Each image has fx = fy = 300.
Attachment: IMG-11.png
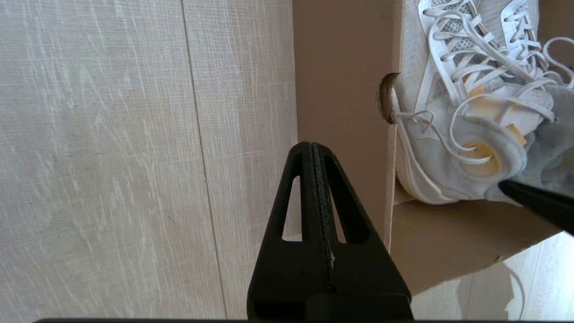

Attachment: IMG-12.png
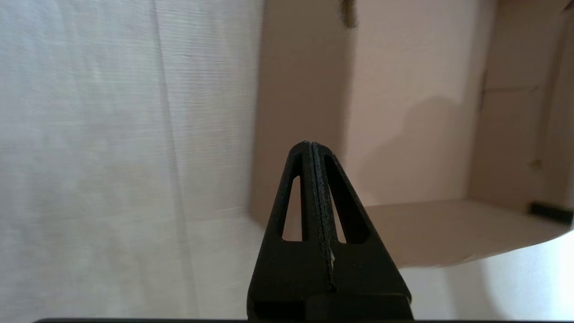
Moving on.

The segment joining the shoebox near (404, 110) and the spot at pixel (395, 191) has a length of 3.4 inches.
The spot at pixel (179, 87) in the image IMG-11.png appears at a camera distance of 8.9 inches.
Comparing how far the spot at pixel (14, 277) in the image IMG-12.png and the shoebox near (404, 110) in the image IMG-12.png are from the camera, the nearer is the spot at pixel (14, 277) in the image IMG-12.png.
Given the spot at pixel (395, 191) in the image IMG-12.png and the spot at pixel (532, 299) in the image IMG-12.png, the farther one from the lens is the spot at pixel (532, 299) in the image IMG-12.png.
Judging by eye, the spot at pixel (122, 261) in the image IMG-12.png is 8.8 inches from the camera.
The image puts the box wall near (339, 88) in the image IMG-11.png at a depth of 8.1 inches.
